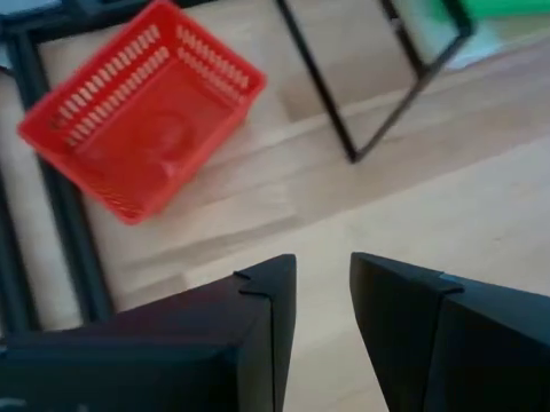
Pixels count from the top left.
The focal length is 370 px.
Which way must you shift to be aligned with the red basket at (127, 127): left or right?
left

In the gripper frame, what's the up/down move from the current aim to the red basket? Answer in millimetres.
up: 13

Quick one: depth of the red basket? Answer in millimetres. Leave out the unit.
319

